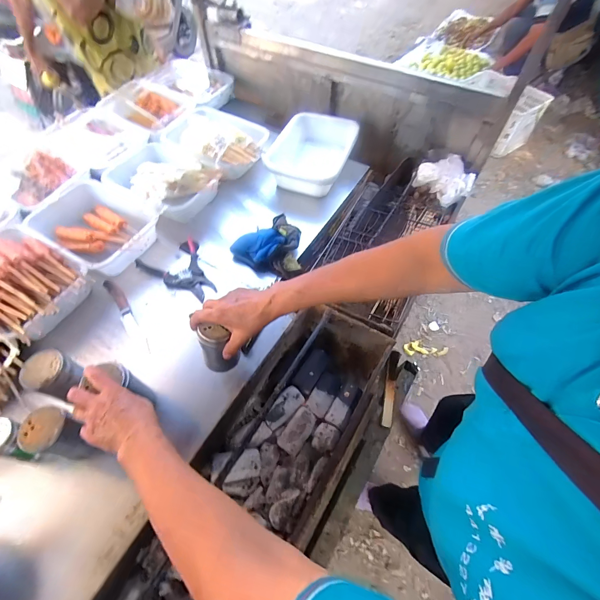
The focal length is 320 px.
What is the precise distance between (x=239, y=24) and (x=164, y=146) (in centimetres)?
44.4

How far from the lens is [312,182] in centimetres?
83.0

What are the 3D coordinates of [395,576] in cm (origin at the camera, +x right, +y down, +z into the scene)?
(30.9, 89.5, 102.8)

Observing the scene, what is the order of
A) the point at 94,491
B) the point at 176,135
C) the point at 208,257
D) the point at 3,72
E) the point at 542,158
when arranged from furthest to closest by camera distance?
1. the point at 542,158
2. the point at 3,72
3. the point at 176,135
4. the point at 208,257
5. the point at 94,491

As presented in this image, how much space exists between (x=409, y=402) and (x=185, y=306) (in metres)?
1.03

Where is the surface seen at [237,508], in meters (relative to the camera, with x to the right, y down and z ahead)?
(-0.062, 0.206, 0.313)

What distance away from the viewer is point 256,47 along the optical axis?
96.3cm

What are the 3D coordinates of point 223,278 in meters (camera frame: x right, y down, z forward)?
(-0.175, -0.049, 0.730)

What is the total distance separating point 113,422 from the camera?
0.41 meters

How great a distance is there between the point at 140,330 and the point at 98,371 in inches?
8.32

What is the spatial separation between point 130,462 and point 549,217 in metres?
0.48

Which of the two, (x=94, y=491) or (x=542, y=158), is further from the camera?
(x=542, y=158)

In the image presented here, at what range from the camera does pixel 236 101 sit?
1077 mm

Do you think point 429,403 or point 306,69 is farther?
point 429,403

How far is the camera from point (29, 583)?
0.49m

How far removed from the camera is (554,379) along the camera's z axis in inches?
8.54

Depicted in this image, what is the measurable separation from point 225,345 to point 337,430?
0.26 metres

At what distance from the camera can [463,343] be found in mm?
1444

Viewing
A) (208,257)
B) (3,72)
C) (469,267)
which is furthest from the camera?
(3,72)

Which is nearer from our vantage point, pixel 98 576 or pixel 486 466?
pixel 486 466

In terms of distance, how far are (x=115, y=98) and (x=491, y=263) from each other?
1138 mm

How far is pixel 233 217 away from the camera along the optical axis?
95.1cm

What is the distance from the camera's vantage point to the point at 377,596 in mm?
210
